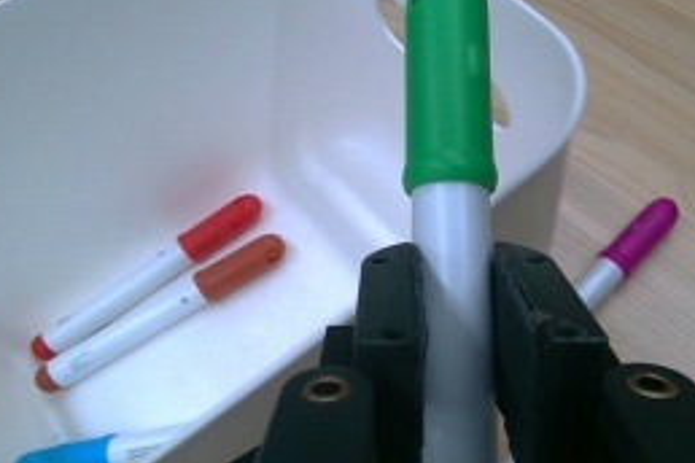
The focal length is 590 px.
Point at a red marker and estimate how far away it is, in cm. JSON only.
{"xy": [195, 243], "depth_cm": 30.1}
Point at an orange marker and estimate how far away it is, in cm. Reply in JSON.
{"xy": [246, 262], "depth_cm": 29.2}
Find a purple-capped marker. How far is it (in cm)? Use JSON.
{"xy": [653, 224], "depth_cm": 27.3}
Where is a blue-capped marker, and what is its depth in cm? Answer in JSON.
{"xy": [68, 461], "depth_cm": 25.0}
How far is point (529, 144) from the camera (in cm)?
20.2
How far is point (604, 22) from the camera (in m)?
0.359
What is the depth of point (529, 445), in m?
0.074
